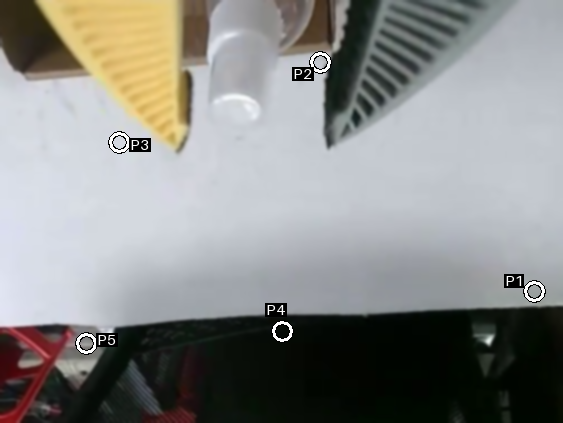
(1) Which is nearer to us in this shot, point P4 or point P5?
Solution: point P4
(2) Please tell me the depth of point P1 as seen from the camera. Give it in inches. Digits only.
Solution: 15.4
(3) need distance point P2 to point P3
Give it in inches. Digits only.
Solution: 5.5
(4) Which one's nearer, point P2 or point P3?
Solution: point P2
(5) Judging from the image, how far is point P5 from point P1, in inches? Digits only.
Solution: 64.6
